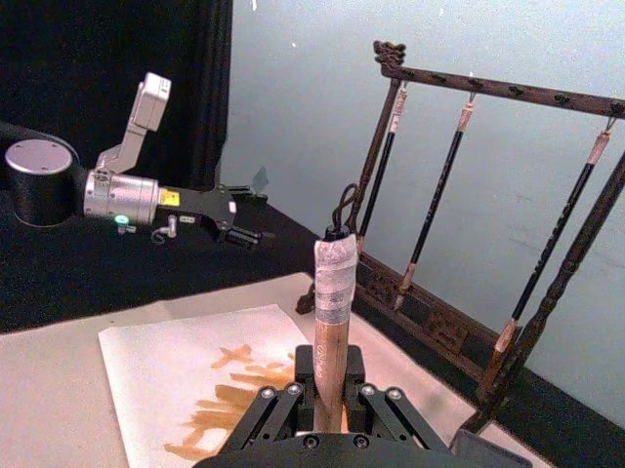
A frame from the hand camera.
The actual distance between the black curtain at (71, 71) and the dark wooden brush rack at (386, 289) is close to 87 cm.
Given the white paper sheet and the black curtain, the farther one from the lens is the black curtain.
